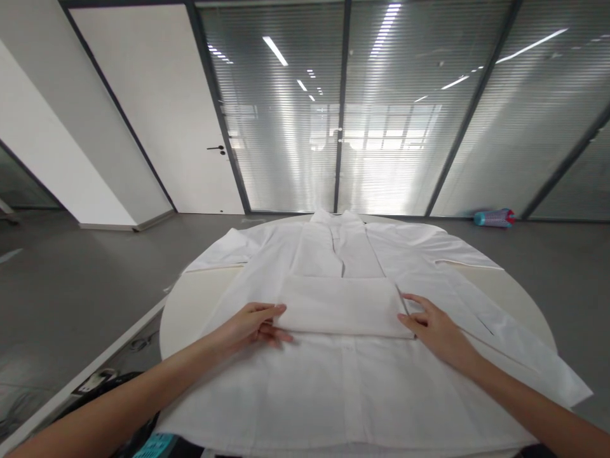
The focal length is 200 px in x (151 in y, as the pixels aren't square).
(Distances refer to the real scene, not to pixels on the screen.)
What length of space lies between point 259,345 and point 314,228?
1.442ft

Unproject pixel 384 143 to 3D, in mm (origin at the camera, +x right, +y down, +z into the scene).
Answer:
(2829, -4001, 6913)

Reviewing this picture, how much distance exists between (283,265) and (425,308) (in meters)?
0.325

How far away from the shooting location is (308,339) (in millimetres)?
332

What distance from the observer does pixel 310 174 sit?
5.204m

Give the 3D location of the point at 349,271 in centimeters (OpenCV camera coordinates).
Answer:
(10.6, 13.4, 47.3)

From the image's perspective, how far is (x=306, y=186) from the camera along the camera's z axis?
16.823 ft

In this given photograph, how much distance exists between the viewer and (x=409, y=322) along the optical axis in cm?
32.1

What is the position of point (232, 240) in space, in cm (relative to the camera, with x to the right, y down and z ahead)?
(-21.7, 4.4, 63.1)

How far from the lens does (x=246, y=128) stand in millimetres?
5036

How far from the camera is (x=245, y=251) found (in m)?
0.578

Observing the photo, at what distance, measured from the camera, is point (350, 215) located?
2.413 ft

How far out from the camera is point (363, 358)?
0.978 ft

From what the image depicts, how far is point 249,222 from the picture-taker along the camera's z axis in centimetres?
243.5
